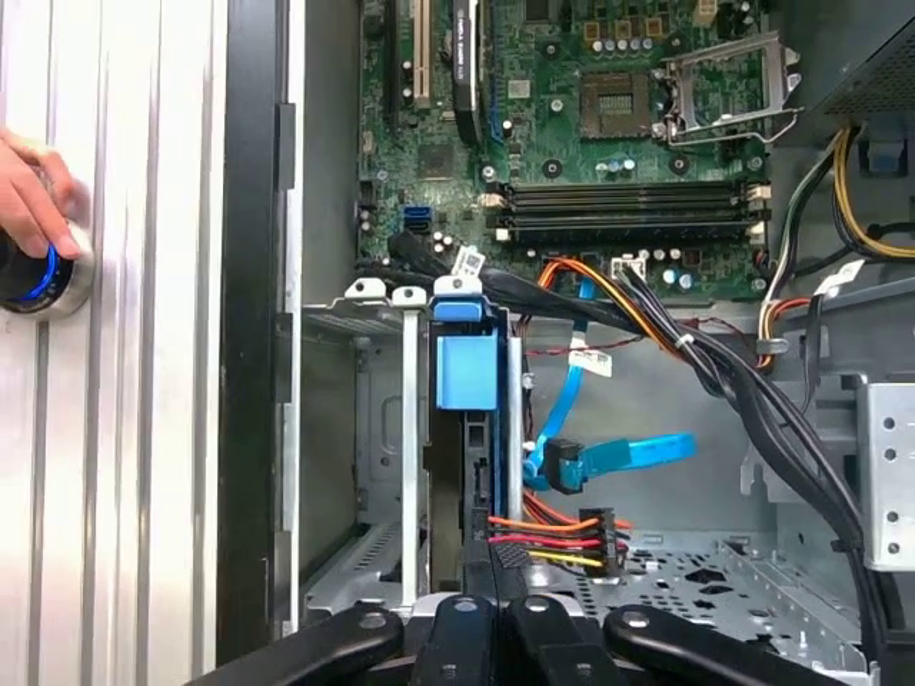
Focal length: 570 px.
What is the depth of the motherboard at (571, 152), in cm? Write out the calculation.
Physical span: about 24.1 cm
Edges: (360, 152), (765, 152)
Span in pixels = 765 - 360 = 405 px
Depth = focal length * physical span / span in pixels = 570 * 24.1 / 405 = 33.9 cm
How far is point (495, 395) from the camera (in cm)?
20.1
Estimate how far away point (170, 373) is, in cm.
38.4
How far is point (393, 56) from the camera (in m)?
0.351
